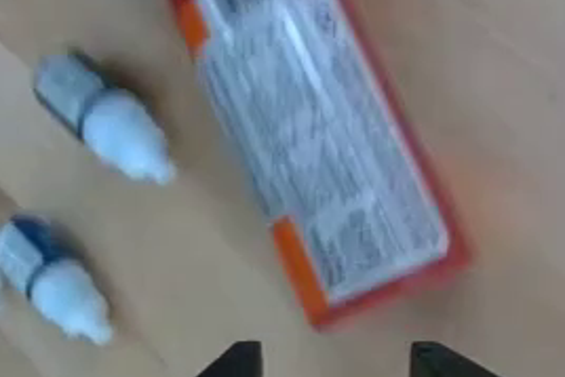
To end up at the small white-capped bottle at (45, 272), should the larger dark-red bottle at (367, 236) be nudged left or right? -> left
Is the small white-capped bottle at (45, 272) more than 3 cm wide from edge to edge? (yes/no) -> No
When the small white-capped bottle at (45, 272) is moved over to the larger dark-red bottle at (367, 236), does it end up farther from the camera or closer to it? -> closer
